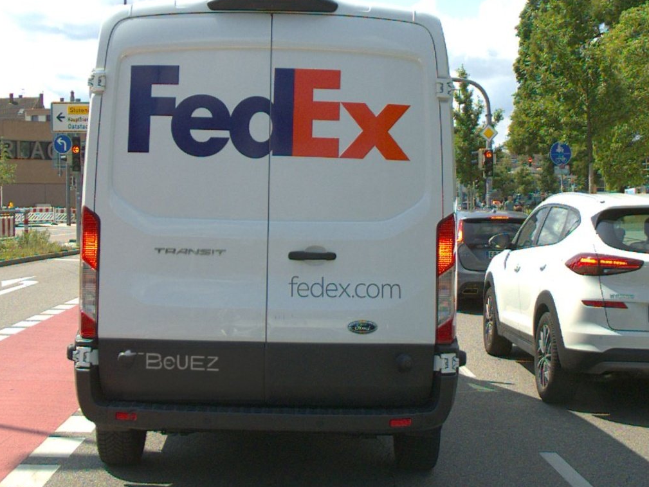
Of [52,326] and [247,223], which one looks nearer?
[247,223]

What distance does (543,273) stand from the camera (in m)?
8.95

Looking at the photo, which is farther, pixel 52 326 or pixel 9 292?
pixel 9 292

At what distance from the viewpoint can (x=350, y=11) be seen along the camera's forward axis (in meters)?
5.23

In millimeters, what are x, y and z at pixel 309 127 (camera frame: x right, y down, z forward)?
(-79, -557, 5204)

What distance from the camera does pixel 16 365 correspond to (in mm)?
9721

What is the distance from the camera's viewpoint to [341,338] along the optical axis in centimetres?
512

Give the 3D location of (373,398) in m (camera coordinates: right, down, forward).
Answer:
(0.24, 0.72, 5.12)

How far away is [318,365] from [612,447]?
3082mm

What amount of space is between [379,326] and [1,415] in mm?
3572

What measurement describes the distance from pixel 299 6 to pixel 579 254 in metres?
3.81

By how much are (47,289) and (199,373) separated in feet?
43.9

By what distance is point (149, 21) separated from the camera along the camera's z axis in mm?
5266

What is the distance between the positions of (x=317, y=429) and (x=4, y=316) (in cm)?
955

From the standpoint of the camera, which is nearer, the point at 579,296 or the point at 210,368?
the point at 210,368

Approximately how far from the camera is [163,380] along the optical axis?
5193 mm

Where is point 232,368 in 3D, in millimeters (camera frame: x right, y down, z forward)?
(-454, 589, 5134)

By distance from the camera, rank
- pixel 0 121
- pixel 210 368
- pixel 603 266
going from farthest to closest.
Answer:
pixel 0 121 → pixel 603 266 → pixel 210 368

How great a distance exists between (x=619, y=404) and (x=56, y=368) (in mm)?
4934

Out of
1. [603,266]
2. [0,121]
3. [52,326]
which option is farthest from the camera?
[0,121]

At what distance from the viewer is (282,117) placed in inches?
203

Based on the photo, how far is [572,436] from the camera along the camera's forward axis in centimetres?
712

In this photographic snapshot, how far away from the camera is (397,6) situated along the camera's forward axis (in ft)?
17.4
